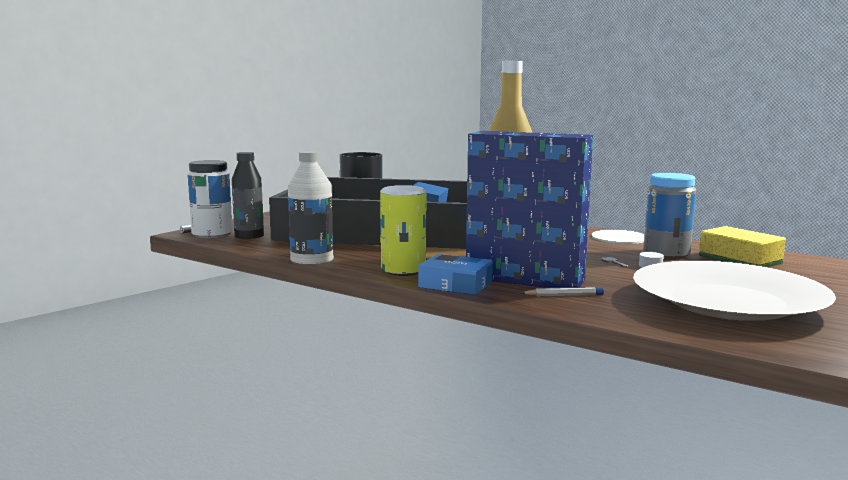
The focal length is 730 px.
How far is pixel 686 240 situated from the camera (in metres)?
1.143

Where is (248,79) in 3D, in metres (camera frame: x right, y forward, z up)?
(-0.947, 3.947, 0.866)

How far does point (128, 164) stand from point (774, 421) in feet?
9.791

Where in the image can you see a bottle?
[310, 212]

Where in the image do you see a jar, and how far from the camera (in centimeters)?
[670, 215], 113.0 centimeters

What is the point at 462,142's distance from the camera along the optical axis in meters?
5.286

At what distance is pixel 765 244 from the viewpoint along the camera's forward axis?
3.566 feet

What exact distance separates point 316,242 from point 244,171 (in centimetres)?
24.1

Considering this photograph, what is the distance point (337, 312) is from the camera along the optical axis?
3416 mm

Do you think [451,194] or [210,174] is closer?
[210,174]

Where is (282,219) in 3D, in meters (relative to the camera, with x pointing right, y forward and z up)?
(-0.242, 1.248, 0.035)

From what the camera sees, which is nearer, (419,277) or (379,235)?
(419,277)

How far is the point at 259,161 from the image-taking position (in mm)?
4080

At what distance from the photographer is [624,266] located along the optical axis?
1097 mm

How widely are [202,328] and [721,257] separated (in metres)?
2.532

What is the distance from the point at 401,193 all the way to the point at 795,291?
53.2cm

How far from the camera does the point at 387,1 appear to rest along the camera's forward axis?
456.4cm

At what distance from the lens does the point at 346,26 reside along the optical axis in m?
4.365
